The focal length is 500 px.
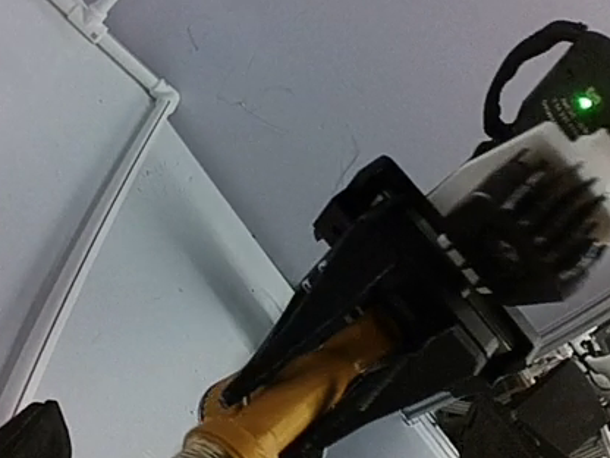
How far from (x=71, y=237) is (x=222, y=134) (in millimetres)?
362

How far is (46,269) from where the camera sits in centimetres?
45.7

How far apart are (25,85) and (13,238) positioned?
23.6 centimetres

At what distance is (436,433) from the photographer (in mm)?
925

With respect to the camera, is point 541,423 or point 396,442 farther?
point 541,423

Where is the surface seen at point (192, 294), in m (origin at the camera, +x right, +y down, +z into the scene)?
(-0.142, 0.084, 0.623)

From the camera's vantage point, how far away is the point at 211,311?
0.63m

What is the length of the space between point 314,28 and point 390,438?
680 mm

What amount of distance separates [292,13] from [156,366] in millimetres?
542

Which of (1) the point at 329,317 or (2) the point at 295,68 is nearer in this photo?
(1) the point at 329,317

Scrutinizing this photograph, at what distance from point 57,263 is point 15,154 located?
13.8cm

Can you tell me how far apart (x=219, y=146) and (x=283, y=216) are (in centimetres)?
15.9

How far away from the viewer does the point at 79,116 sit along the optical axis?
0.61 metres

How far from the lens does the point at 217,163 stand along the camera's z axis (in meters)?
0.82

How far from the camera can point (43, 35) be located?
0.63 m

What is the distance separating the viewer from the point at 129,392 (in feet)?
1.52

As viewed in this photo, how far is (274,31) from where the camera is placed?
2.407 ft

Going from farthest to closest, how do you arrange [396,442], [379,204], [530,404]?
[530,404], [396,442], [379,204]

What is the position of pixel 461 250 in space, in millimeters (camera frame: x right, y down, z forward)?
(60, 9, 187)

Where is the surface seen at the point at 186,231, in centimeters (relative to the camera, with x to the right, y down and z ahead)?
(-16.4, 0.4, 68.4)

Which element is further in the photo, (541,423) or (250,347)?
(541,423)

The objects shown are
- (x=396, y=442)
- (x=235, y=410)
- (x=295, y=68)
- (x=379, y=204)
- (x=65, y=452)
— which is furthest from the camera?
(x=396, y=442)

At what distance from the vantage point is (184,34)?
0.77 metres
